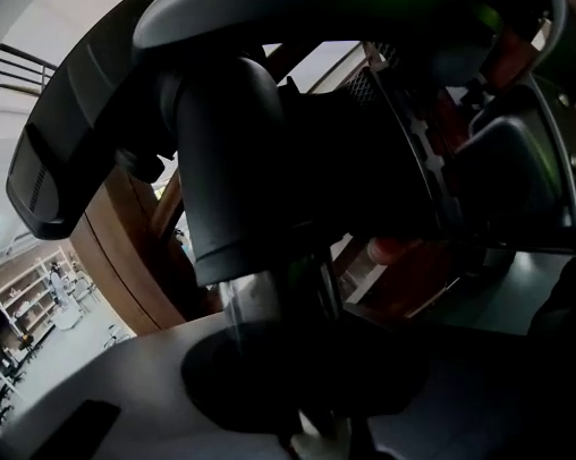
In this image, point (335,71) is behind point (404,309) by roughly 21.7 in.
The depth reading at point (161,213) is 11.0 in.
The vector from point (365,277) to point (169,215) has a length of 26.8 in.
